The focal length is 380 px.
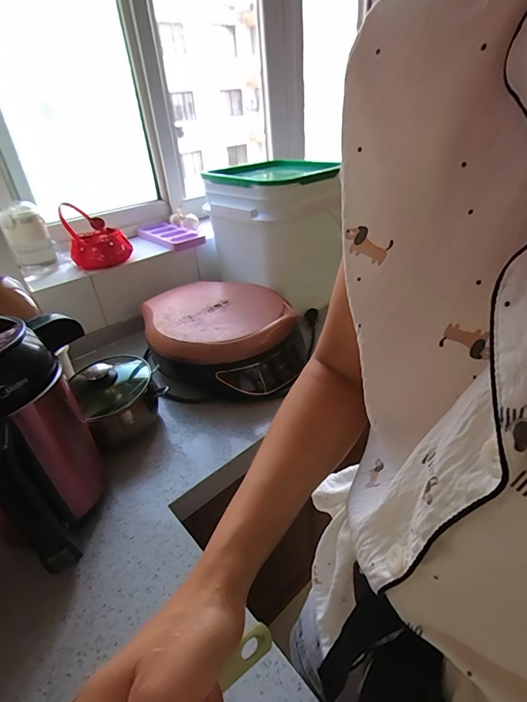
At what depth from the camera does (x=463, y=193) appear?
0.190 m

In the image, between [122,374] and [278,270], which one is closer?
[122,374]

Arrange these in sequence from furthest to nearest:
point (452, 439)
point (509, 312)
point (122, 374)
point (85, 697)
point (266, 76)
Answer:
point (266, 76), point (122, 374), point (85, 697), point (452, 439), point (509, 312)

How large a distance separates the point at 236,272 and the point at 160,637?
3.242ft

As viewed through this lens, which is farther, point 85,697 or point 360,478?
point 360,478

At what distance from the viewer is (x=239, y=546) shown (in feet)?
0.830

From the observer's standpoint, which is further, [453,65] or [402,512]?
[402,512]

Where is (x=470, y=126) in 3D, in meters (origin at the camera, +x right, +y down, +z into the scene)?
(0.100, -0.108, 0.181)

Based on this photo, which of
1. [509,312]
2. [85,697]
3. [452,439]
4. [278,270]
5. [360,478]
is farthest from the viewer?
[278,270]

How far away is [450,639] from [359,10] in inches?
82.44

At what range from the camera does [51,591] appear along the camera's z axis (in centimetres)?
48.0

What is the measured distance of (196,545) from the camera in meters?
0.514

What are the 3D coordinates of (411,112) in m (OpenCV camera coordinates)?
(0.071, -0.115, 0.182)

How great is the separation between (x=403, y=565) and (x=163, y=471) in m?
0.492

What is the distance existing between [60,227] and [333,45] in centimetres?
131.9

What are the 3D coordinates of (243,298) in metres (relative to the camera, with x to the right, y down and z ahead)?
(-0.046, -0.122, 0.866)

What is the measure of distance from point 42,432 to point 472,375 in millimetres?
707

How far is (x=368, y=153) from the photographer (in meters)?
0.197

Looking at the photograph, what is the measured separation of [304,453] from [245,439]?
1.208 feet

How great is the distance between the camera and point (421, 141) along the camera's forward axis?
18.8 centimetres

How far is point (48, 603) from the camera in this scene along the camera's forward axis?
18.41 inches

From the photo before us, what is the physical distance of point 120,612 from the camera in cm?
45.2

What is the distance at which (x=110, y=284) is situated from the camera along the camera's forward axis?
952 millimetres
